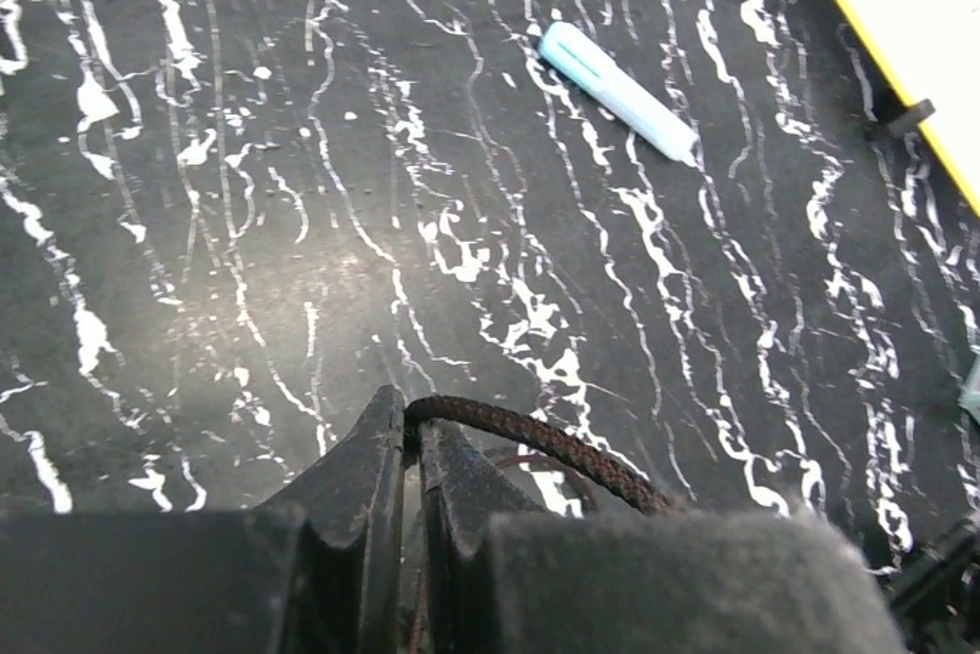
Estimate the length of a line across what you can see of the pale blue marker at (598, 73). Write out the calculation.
Actual size ~ 12.4 cm
Opposite edges: (543, 31), (695, 148)
Size in pixels = sqrt((695 - 543)**2 + (148 - 31)**2) = 192 px
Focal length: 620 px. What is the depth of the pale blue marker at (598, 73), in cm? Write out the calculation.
Depth = focal length * actual size / size in pixels = 620 * 12.4 / 192 = 40.0 cm
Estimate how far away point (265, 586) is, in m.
0.03
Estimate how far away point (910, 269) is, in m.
0.48
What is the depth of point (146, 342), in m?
0.28
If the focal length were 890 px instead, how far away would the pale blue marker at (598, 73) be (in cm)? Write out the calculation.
Depth = focal length * actual size / size in pixels = 890 * 12.4 / 192 = 57.5 cm
